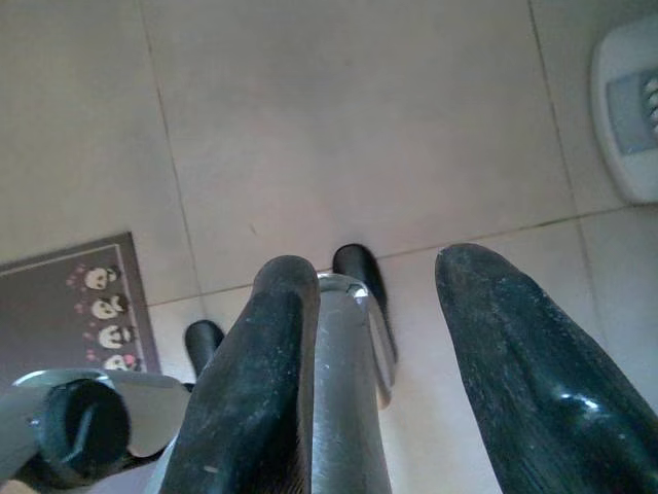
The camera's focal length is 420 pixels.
Along the viewing direction, how far away is the spot at pixel (x=171, y=282)? Reply in plain English.
=> Close to 681 millimetres.
Length of the straight line joining the spot at pixel (x=314, y=203) and the spot at pixel (x=494, y=166)? Reply in plain English.
=> Just about 271 millimetres.
nearer the camera? the spot at pixel (x=261, y=353) or the spot at pixel (x=314, y=203)
Reply in plain English.
=> The spot at pixel (x=261, y=353), I think.
How far into the scene is the spot at pixel (x=546, y=122), counting from the camera? Reply in plain English.
=> Its depth is about 587 millimetres.
The spot at pixel (x=141, y=303) or the spot at pixel (x=494, y=166): which one is nearer the camera? Reply in plain English.
=> It's the spot at pixel (x=494, y=166).
